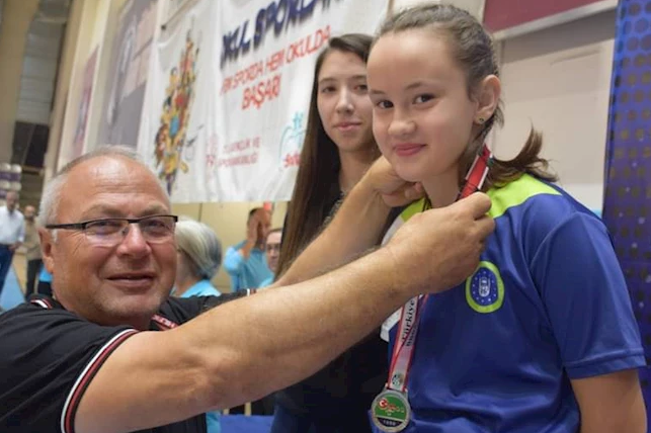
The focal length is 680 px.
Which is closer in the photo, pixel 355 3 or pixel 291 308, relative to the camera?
pixel 291 308

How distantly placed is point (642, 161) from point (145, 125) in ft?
22.9

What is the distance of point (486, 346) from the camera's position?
0.99m

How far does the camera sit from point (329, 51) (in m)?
1.88

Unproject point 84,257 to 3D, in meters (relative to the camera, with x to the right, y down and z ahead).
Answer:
(-0.45, 0.08, 1.27)

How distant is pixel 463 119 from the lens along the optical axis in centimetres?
111

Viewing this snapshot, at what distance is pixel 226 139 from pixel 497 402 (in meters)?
4.23

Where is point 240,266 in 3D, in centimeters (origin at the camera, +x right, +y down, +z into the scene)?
(-65, 38, 519)

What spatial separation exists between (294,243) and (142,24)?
8.29 m

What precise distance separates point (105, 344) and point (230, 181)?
12.4 feet

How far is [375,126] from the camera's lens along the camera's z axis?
3.83ft

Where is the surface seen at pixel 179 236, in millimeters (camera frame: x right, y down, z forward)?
(-668, 90, 3128)

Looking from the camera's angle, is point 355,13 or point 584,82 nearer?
point 584,82

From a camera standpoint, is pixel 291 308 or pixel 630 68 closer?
pixel 291 308

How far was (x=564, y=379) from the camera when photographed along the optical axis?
3.30ft

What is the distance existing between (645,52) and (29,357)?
1.41 metres

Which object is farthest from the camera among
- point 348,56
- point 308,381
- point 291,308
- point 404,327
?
point 348,56

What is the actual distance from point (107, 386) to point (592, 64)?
1.91m

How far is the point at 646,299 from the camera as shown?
1.47 metres

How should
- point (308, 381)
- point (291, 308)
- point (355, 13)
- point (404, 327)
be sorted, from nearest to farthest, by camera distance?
point (291, 308), point (404, 327), point (308, 381), point (355, 13)

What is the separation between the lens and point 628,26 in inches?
62.0

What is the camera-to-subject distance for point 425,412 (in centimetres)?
102

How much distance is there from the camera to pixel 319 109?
1888 millimetres
